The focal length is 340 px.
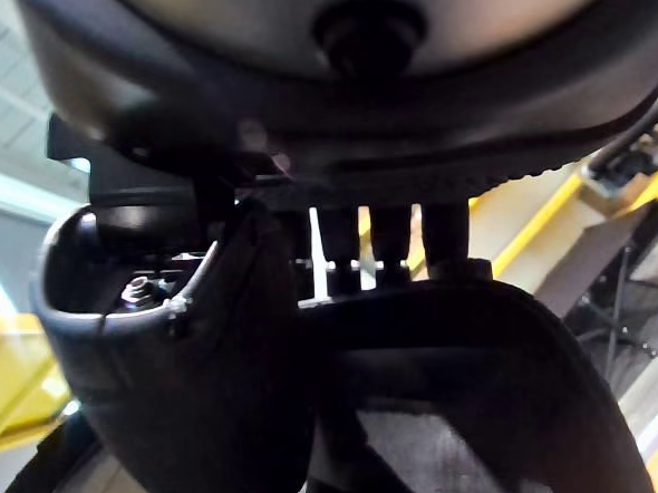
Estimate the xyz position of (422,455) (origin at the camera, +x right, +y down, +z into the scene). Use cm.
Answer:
(2.3, 5.1, 8.1)

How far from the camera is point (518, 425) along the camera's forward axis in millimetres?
79

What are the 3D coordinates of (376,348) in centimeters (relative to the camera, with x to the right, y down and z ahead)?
(1.4, 3.0, 9.9)

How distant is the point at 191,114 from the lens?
53 mm

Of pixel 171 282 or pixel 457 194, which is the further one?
pixel 457 194

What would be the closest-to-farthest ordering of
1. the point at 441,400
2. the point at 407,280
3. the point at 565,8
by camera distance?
the point at 565,8 → the point at 441,400 → the point at 407,280

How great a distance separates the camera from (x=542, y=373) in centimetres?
8.5

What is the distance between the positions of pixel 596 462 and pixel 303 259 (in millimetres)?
92

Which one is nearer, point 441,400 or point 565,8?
point 565,8

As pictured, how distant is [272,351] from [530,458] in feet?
0.209

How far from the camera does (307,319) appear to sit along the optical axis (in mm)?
105

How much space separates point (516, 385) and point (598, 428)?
1.8cm

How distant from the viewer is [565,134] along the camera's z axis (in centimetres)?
6.3

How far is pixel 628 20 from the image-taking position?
4.5 cm

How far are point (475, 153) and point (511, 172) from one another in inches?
0.49

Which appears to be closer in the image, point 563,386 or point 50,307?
point 50,307

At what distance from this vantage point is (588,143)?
0.064 meters

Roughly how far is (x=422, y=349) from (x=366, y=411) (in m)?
0.023

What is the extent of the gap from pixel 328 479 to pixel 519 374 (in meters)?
0.055

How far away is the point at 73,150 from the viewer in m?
0.065

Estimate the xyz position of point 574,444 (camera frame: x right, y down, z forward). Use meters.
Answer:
(0.056, 0.045, 0.075)

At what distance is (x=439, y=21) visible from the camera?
4.3cm

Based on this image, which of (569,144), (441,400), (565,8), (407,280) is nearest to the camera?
(565,8)
